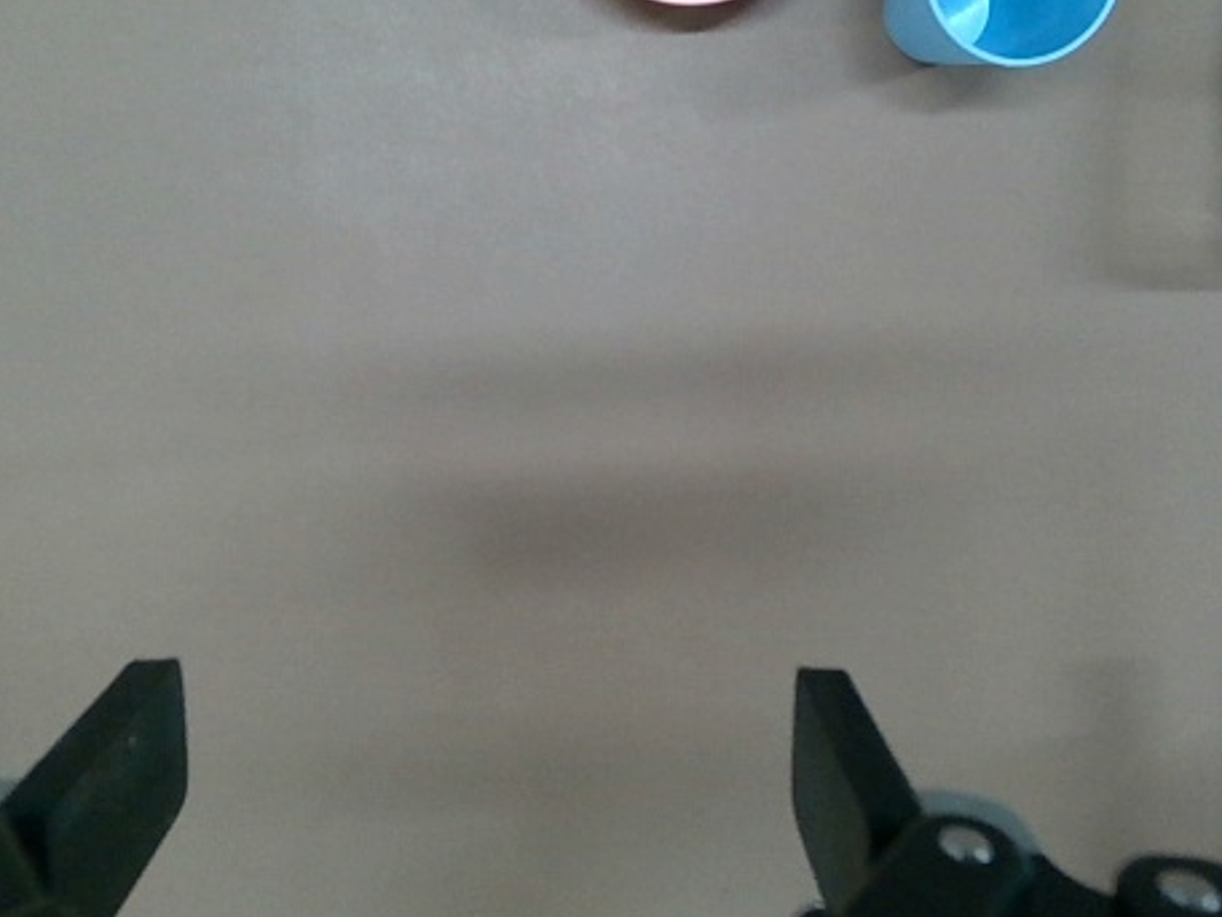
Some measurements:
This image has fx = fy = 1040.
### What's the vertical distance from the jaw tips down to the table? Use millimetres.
390mm.

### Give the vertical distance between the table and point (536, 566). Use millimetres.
0mm.

